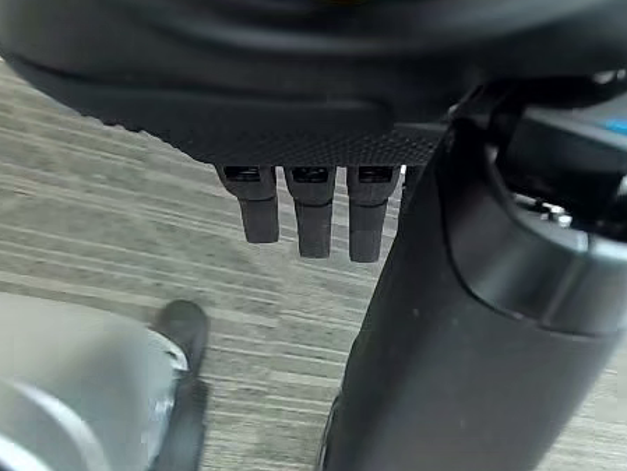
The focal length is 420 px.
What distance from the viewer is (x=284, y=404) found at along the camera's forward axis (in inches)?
21.96

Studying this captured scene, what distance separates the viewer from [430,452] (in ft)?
0.249

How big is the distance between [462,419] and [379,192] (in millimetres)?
77

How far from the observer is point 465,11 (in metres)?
0.044

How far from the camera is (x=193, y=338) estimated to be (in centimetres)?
53.8

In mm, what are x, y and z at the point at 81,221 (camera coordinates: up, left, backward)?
(17, 282, -545)

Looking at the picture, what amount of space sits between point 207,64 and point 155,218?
54.5 cm

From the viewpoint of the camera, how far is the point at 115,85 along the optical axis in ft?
0.193

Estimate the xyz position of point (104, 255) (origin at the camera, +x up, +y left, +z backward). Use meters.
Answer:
(-0.025, 0.255, -0.543)

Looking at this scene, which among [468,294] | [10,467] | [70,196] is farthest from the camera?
[70,196]

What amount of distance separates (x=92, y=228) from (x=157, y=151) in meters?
0.125

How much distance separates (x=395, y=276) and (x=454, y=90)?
2.9cm

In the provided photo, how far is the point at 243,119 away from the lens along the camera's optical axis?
2.55 inches

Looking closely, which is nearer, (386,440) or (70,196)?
(386,440)

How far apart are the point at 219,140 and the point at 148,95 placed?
1.8 centimetres

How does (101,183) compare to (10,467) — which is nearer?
(10,467)

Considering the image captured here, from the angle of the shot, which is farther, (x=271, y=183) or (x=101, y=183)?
(x=101, y=183)

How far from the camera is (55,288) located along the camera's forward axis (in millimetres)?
525

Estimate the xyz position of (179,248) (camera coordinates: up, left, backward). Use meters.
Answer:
(-0.017, 0.172, -0.564)

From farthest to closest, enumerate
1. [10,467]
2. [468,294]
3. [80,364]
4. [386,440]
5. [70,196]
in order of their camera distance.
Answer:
[70,196] > [80,364] > [10,467] > [386,440] > [468,294]

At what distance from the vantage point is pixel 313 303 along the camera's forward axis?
588 millimetres

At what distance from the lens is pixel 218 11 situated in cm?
4.7

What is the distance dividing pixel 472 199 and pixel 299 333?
0.543 meters
